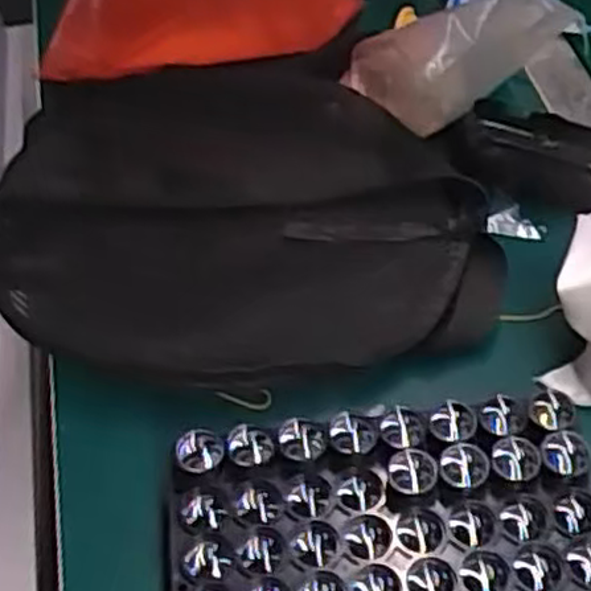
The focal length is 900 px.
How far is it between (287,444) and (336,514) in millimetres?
38

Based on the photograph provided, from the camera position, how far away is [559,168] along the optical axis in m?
0.567

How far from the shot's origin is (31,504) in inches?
27.80

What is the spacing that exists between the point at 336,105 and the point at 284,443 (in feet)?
0.791

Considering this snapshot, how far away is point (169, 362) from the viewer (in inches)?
18.20

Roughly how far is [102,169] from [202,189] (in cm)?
6.5

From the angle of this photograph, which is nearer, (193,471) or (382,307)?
(193,471)

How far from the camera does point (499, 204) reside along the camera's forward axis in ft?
1.841

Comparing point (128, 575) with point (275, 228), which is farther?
point (275, 228)

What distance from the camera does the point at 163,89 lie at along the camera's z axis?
0.584 m

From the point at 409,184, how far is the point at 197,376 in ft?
0.549

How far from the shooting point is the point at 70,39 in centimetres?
58.9

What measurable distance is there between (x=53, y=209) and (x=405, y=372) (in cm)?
23.5

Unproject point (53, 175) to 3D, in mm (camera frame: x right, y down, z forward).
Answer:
(-148, -73, 558)

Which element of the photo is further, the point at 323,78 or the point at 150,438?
the point at 323,78

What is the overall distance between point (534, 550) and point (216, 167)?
29.0 centimetres

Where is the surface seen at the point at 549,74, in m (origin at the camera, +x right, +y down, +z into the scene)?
(0.178, -0.155, 0.635)

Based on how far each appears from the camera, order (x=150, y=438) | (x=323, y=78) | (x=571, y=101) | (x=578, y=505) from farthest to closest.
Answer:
(x=571, y=101) > (x=323, y=78) > (x=150, y=438) > (x=578, y=505)

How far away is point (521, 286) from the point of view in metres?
0.513

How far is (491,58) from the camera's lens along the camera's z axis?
1.886ft

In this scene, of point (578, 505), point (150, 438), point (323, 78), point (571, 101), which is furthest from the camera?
point (571, 101)

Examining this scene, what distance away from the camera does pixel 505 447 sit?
0.403m

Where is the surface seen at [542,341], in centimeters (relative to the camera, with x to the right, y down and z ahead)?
(14.0, 2.6, 50.6)
